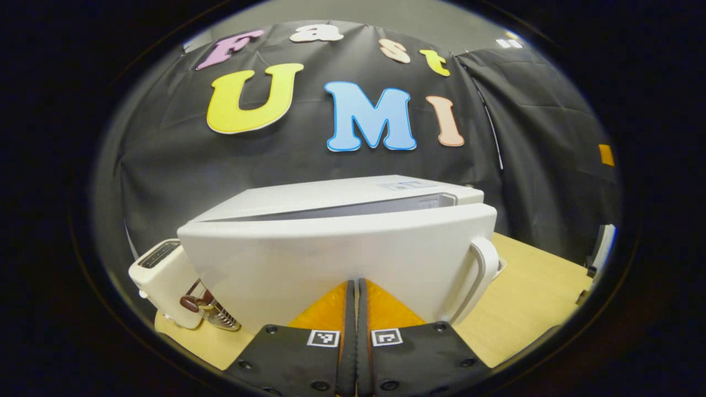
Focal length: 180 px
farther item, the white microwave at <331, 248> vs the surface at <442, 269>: the surface at <442, 269>
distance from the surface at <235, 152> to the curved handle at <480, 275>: 0.612 m
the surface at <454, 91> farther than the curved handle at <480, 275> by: 0.591 m
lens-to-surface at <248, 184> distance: 0.457 m
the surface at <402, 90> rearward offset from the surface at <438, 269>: 0.448 m
